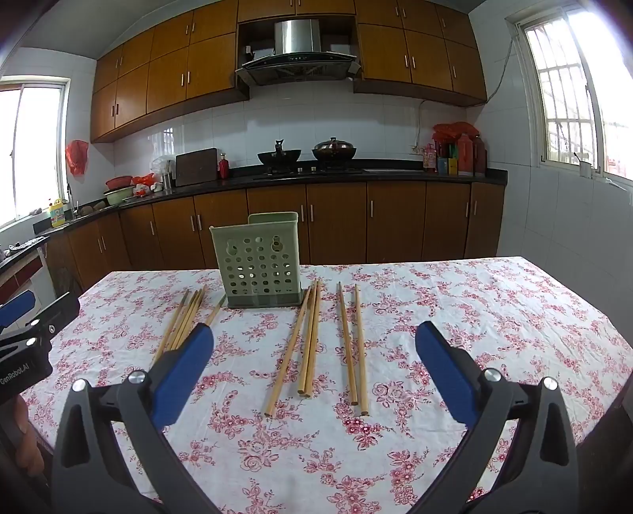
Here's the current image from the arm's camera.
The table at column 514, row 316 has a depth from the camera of 0.288m.
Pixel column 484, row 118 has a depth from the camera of 1.403m.
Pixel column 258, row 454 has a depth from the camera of 0.154m.
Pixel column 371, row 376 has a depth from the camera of 0.238m.
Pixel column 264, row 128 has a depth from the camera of 1.730m.
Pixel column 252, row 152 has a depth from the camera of 1.800m.
